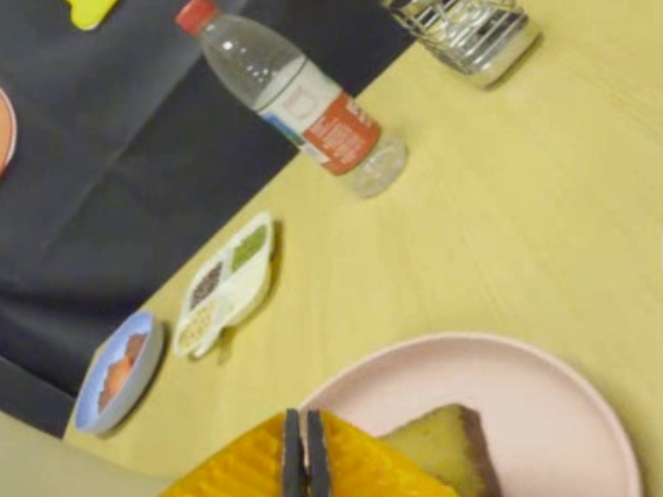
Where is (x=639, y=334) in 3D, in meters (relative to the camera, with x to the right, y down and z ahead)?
(0.129, 0.047, 0.195)

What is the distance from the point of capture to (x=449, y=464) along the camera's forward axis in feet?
0.68

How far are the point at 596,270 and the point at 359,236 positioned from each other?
230 mm

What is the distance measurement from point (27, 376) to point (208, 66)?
80.0cm

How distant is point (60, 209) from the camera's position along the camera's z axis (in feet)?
2.73

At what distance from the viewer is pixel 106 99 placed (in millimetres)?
742

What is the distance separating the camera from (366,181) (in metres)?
0.44

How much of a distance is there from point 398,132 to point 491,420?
36.2 cm

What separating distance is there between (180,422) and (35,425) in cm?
67.6

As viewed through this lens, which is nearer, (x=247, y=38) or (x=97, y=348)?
(x=247, y=38)

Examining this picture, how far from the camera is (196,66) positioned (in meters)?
0.73

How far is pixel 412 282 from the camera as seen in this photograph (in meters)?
0.34

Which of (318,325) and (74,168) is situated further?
(74,168)

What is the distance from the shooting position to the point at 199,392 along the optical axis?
1.534ft

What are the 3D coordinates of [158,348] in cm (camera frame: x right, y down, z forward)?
(-19.9, 13.8, 58.8)

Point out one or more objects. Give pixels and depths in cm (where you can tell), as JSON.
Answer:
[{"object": "wooden table", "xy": [558, 188], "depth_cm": 29.0}, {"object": "small blue dish", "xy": [120, 372]}, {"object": "red cap", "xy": [199, 15], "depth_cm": 35.2}, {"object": "little compartment tray", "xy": [226, 282], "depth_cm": 55.6}, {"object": "round pink plate", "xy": [566, 433], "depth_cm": 18.2}]

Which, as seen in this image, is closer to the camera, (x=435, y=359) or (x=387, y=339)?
(x=435, y=359)

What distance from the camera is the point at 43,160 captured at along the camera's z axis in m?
0.78
